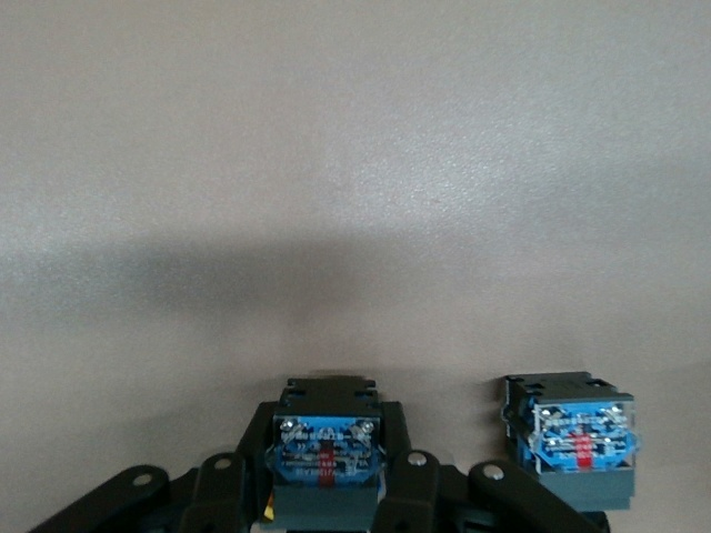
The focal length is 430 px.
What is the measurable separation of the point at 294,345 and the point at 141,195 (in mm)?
79

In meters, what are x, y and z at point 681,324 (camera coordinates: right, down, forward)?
(0.124, 0.022, 0.163)

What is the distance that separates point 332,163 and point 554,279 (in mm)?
93

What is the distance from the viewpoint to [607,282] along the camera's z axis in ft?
0.529

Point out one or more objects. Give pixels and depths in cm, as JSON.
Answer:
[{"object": "button", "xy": [324, 464], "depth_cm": 13.4}]

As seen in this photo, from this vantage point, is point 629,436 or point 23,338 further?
point 23,338

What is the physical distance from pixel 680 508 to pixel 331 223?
0.179 meters

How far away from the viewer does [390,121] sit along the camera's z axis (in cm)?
15.4

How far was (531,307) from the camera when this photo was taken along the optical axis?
0.162 m

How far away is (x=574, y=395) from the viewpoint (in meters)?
0.143

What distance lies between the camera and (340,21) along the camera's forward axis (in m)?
0.151

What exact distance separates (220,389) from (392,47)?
0.141 meters

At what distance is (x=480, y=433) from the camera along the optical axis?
6.55 inches

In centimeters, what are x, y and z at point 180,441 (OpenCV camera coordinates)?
(-6.9, 6.7, 16.6)

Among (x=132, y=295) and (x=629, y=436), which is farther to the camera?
(x=132, y=295)

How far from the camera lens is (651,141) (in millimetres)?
156

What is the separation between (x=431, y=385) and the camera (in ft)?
0.540
